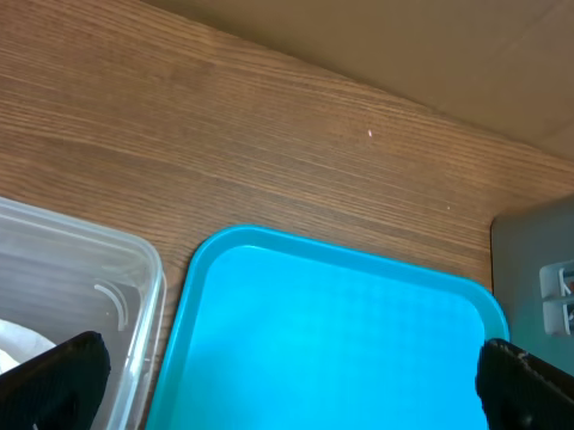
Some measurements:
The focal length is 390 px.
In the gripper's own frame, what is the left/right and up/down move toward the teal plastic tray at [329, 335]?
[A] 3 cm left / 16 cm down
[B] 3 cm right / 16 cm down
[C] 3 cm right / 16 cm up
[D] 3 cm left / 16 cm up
B
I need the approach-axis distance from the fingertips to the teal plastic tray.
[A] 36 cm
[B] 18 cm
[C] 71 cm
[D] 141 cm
B
